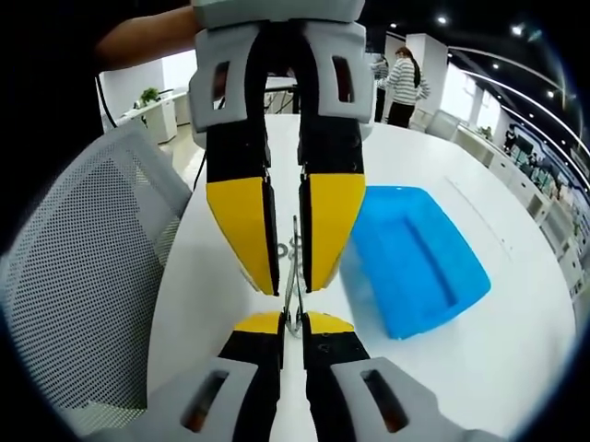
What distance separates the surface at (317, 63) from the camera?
2.3 in
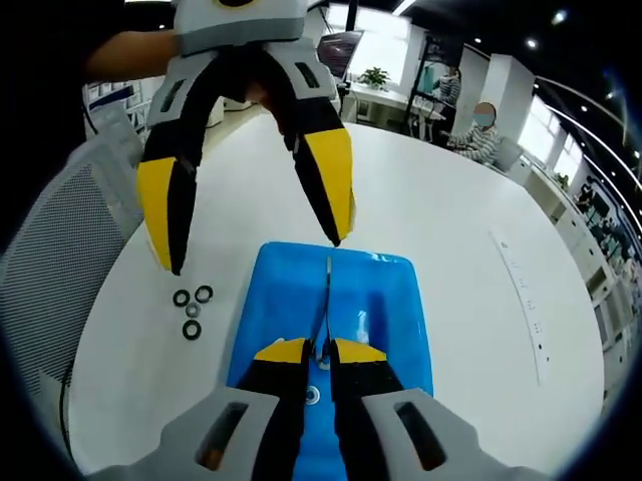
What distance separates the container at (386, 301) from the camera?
7.2 in
